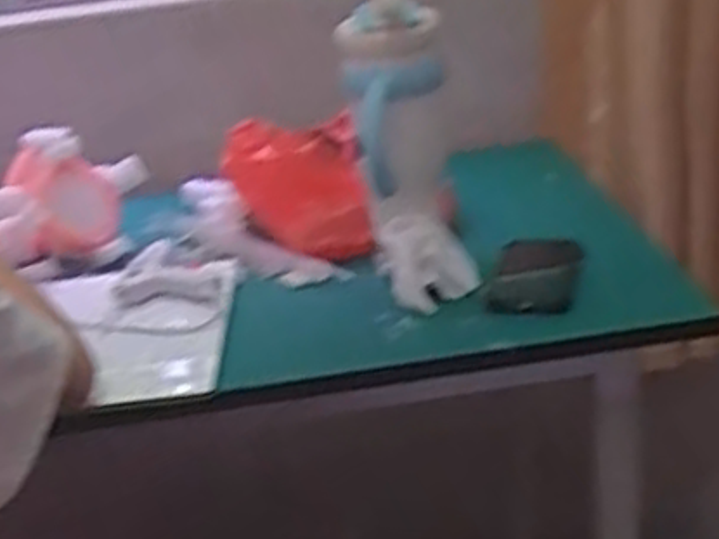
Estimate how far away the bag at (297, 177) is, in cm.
123.1
